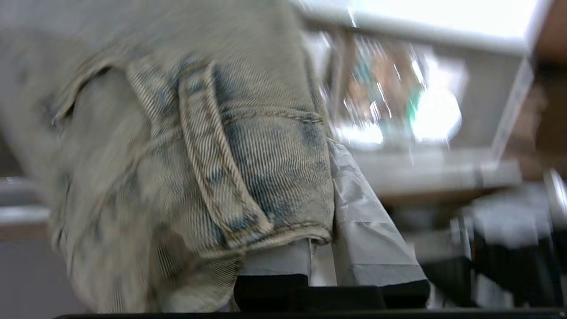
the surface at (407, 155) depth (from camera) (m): 0.790
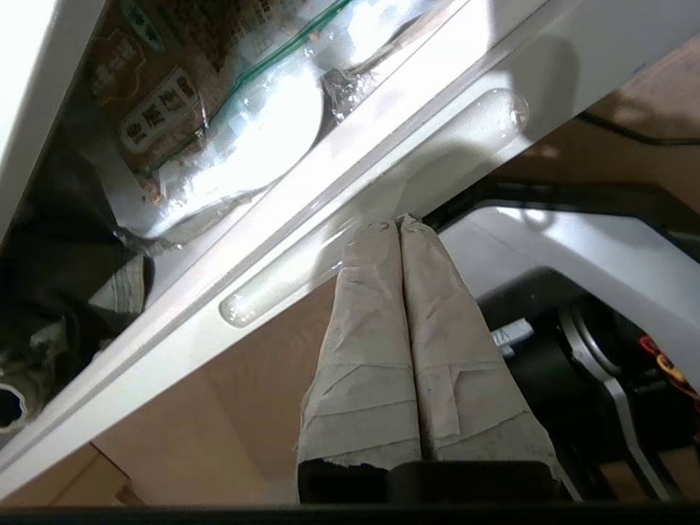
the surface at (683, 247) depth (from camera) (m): 0.462
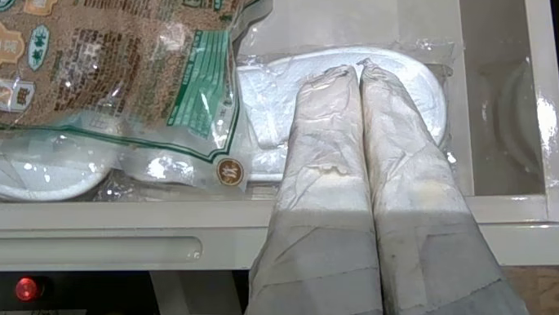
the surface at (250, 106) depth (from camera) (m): 0.414
